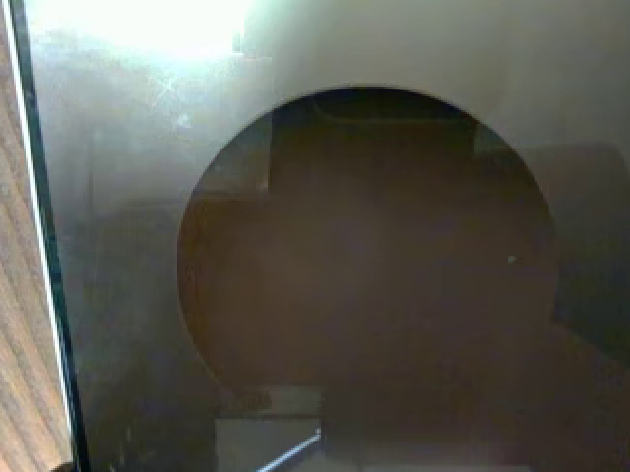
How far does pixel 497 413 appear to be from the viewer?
0.079 m

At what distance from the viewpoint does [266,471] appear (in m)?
0.082

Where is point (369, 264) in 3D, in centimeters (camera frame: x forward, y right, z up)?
(7.4, 0.6, -0.3)

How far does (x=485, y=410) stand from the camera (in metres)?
0.079

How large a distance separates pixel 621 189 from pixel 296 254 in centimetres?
3.8

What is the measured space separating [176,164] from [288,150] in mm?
12

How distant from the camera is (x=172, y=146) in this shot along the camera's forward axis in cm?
7.1

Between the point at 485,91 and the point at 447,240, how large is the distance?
0.056 ft

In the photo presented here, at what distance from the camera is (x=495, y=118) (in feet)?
0.226

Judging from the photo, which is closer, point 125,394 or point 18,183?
point 125,394

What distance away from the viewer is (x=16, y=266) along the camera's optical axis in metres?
0.180

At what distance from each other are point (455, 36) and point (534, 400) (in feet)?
0.149

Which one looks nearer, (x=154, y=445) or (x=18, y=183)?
(x=154, y=445)

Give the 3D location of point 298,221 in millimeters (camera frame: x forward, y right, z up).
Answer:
(73, -2, 2)

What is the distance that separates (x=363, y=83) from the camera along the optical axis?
6.9 centimetres

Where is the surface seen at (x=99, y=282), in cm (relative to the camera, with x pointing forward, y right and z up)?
(7.5, -2.4, -0.5)

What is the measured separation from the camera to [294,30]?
0.222ft

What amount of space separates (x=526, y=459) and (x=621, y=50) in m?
0.052

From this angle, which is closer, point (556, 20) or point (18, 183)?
point (556, 20)

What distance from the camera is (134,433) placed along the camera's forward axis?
0.080 metres

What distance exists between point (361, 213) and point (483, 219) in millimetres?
14
